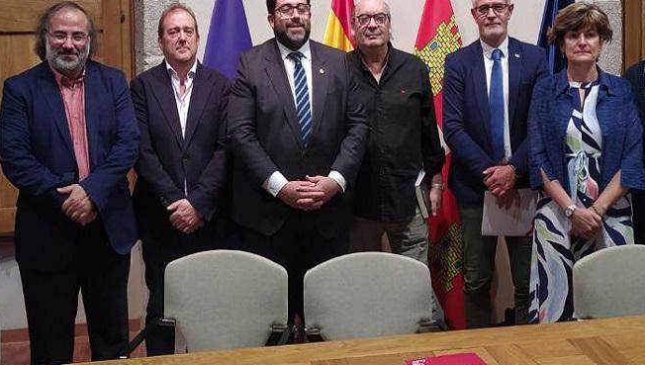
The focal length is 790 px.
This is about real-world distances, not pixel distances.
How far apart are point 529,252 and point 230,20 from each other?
1800mm

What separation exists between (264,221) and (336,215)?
0.94ft

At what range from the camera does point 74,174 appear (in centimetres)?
287

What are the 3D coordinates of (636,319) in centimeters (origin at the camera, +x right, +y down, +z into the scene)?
(84, 37, 216)

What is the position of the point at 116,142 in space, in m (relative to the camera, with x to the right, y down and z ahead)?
(-0.77, -0.15, 2.94)

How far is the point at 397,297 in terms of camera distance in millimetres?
2473

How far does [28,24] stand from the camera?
13.3 feet

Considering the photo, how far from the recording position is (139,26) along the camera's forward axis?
4167 mm

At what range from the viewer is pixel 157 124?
10.2 feet

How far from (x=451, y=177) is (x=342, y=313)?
127 centimetres

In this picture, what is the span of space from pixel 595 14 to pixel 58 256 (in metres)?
2.17

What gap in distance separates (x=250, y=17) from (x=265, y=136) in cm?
132

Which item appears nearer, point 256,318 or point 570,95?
point 256,318

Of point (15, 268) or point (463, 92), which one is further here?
point (15, 268)

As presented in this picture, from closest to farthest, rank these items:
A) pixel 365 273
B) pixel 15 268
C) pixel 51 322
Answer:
1. pixel 365 273
2. pixel 51 322
3. pixel 15 268

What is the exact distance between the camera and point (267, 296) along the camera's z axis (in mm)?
2479

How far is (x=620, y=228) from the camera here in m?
3.04

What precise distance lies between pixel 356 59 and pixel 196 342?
147 centimetres

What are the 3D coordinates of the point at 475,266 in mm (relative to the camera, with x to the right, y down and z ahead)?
(671, 369, 3532)

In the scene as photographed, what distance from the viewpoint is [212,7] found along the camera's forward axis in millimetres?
4135

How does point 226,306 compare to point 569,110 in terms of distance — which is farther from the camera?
point 569,110

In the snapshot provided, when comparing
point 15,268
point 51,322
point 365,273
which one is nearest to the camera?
point 365,273

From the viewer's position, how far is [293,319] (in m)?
3.19
